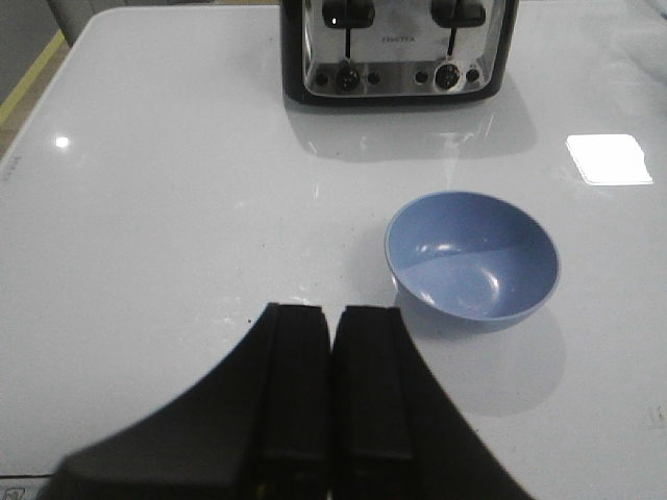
the camera and the spot at pixel (222, 235) more than 21 centimeters apart?
(1) Yes
(2) No
=> 1
Estimate the camera's range to the spot at pixel (540, 247).
(1) 41.7 centimeters
(2) 21.3 centimeters
(3) 159.2 centimeters
(4) 81.5 centimeters
=> 1
What's the camera depth reading for the spot at pixel (40, 286)?
(1) 74.7 centimeters
(2) 26.6 centimeters
(3) 15.9 centimeters
(4) 44.6 centimeters
=> 4
Compared to the spot at pixel (552, 445), how much farther from the lens is the spot at pixel (351, 149)?
(1) 21.6 centimeters
(2) 4.1 centimeters
(3) 7.2 centimeters
(4) 12.5 centimeters
=> 1
